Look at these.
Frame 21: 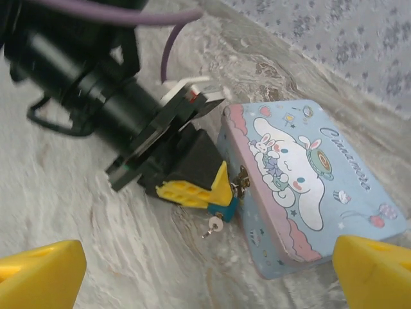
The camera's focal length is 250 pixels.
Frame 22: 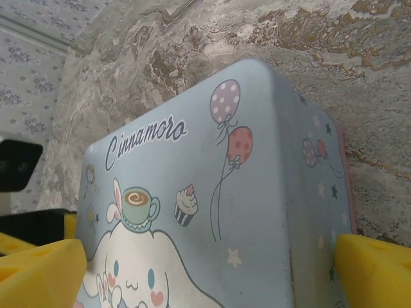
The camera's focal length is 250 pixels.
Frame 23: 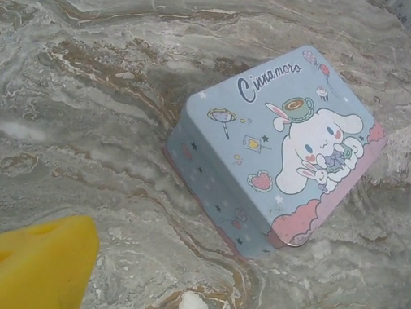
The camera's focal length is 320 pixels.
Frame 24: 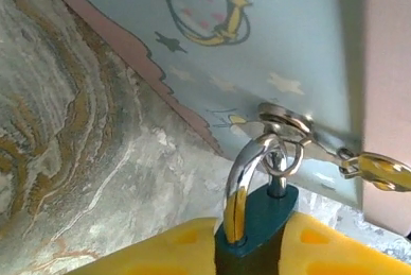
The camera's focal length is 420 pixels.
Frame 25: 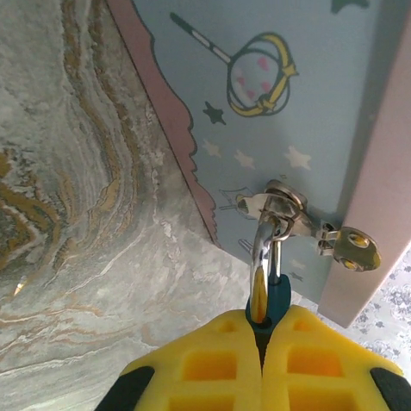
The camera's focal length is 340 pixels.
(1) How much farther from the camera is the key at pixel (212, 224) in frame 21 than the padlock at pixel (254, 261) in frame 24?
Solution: 15.3 cm
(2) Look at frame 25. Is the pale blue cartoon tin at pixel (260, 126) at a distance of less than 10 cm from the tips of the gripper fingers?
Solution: yes
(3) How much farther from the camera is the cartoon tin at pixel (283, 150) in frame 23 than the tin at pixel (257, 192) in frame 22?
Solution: 16.5 cm
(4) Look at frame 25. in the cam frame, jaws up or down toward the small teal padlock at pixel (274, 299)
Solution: up
